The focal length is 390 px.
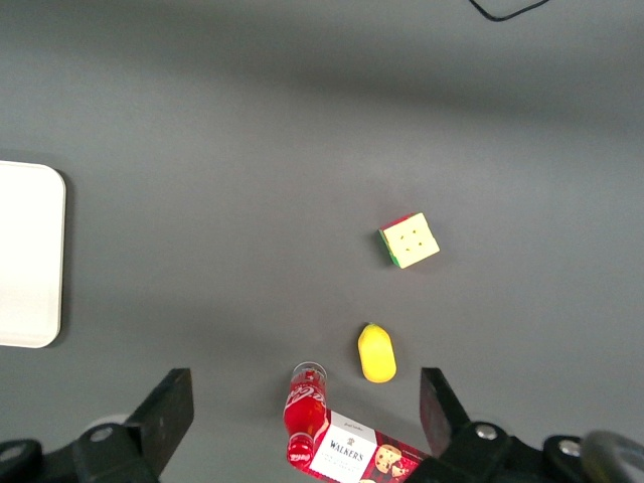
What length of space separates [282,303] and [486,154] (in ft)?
1.21

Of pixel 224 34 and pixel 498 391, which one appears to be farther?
pixel 498 391

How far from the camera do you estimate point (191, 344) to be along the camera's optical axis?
574 mm

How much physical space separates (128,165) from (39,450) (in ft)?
1.74

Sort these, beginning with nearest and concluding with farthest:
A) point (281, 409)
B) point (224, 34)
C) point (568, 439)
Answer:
1. point (568, 439)
2. point (224, 34)
3. point (281, 409)

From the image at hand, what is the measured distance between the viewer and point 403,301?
1.885 ft

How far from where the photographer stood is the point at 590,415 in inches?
23.33

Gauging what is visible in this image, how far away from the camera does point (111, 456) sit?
86mm

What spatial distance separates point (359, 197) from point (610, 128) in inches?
14.96

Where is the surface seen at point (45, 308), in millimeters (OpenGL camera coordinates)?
(-413, -98, -564)

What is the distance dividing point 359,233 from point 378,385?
232mm

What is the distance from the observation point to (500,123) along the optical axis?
0.56 metres

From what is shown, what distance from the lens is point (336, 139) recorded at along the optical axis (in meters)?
0.56

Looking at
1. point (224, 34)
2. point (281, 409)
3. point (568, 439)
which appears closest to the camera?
point (568, 439)

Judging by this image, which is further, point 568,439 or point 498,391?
point 498,391

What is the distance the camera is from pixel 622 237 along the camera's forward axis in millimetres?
573

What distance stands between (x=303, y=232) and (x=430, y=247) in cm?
17.9

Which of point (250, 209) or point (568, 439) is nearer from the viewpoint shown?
point (568, 439)

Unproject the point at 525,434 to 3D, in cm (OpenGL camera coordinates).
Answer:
(30.8, -29.8, -59.3)

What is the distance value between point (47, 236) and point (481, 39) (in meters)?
0.69

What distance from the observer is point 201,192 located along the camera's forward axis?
1.831 ft

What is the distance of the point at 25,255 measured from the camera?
55.8cm

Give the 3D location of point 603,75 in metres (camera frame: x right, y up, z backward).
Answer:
(0.399, 0.240, -0.554)
